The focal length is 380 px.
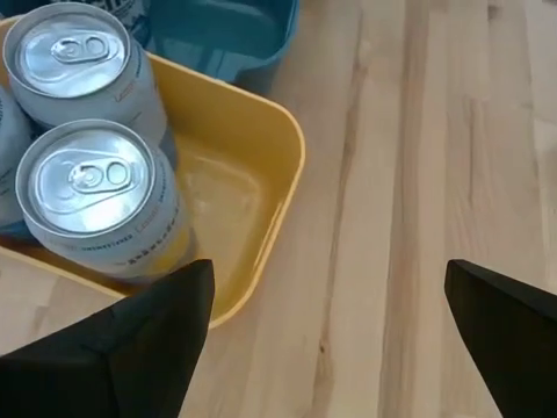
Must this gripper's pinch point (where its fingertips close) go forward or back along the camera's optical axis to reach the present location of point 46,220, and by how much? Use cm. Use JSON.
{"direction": "forward", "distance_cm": 5.0}

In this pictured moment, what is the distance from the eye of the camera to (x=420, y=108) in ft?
1.13

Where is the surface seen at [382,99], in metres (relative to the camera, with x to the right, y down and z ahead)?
(0.096, -0.101, 0.343)

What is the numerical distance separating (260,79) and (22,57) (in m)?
0.14

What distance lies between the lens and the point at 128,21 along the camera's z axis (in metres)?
0.26

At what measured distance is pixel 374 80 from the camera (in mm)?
349

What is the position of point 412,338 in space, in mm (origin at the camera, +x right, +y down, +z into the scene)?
(101, 97, 275)

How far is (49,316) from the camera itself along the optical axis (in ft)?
0.85

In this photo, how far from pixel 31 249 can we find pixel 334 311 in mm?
210

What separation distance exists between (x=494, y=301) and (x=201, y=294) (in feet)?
0.23

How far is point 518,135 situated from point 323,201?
20.9 centimetres

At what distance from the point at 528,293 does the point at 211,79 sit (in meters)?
0.21

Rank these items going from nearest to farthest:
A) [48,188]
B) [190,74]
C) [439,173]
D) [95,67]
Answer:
[48,188], [95,67], [190,74], [439,173]

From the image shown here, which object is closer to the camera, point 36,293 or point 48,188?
point 48,188

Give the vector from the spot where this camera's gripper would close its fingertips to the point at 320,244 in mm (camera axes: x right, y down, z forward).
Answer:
(16, 7, 184)

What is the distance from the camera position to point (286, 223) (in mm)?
296

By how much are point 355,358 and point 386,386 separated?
0.03m

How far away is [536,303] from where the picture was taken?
7.3 cm

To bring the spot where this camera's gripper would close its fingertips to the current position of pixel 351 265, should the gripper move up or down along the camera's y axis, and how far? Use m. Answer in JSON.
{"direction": "down", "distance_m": 0.024}

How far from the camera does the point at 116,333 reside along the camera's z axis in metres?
0.07

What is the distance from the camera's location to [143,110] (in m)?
0.20

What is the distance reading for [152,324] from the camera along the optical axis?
73 millimetres

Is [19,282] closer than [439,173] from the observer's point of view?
Yes

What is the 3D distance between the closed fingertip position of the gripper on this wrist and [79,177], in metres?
0.12

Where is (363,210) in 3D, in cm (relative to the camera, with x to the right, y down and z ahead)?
(7.0, 0.1, 30.5)

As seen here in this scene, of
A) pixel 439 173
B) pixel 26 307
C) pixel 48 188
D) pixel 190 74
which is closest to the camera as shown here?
pixel 48 188

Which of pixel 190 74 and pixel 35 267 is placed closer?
pixel 190 74
